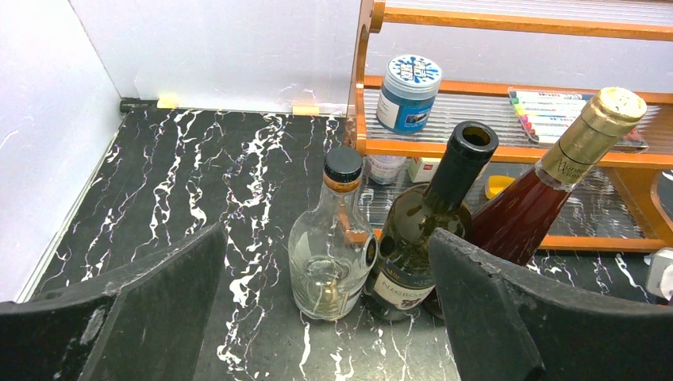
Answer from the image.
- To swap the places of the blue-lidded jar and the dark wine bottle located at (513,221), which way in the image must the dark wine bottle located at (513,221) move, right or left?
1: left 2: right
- 1
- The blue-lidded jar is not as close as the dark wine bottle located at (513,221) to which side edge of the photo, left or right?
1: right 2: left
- 1
